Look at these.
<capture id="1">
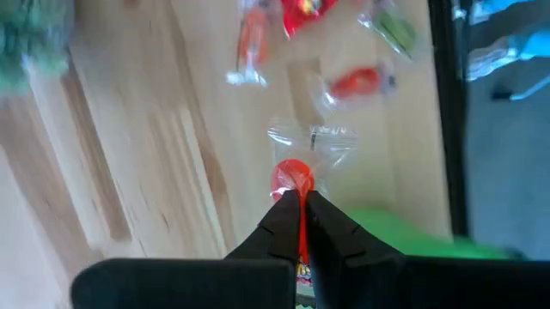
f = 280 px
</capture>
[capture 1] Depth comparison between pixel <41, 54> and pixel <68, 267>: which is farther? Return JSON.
{"answer": "pixel <68, 267>"}
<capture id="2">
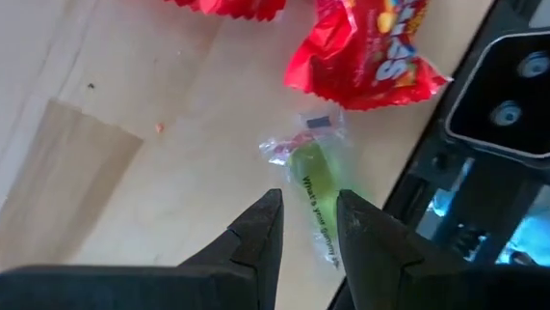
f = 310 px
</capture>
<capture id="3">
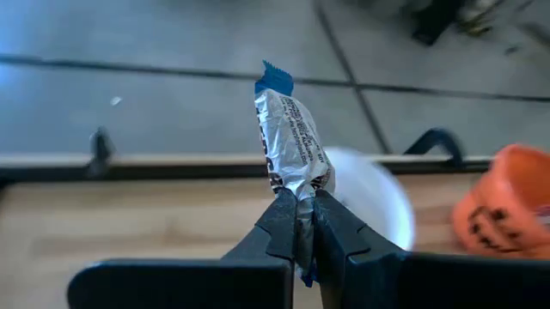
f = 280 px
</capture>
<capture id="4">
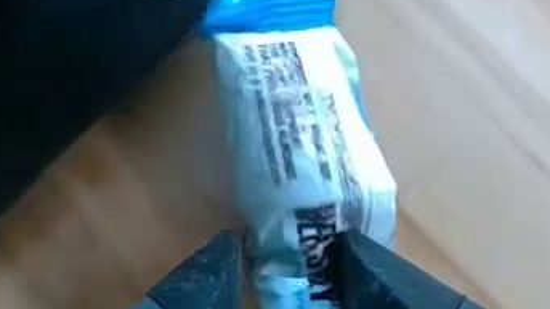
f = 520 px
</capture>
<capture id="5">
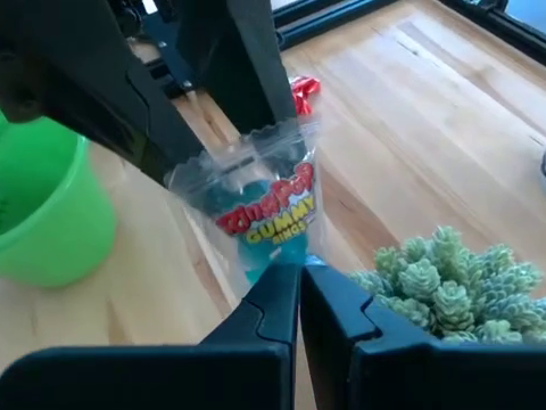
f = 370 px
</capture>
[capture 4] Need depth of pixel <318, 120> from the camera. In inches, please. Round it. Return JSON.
{"answer_in": 4}
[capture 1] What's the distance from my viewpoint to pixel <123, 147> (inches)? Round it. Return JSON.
{"answer_in": 10}
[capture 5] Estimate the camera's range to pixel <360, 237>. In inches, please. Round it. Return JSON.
{"answer_in": 15}
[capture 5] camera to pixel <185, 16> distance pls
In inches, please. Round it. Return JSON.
{"answer_in": 5}
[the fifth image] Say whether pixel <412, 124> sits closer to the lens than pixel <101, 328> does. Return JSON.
{"answer": false}
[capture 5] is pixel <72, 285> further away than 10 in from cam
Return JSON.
{"answer": true}
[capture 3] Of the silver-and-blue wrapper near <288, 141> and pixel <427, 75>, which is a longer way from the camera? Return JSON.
{"answer": "pixel <427, 75>"}
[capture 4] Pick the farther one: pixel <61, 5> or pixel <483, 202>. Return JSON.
{"answer": "pixel <483, 202>"}
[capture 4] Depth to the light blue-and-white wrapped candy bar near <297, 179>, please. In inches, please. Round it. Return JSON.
{"answer_in": 4}
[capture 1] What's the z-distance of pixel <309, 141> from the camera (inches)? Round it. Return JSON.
{"answer_in": 10}
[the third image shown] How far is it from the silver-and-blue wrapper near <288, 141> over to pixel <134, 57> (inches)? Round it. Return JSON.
{"answer_in": 81}
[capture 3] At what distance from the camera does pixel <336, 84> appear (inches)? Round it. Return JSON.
{"answer_in": 84}
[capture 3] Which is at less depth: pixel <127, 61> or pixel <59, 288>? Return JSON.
{"answer": "pixel <59, 288>"}
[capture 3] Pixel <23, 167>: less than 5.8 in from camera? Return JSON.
{"answer": false}
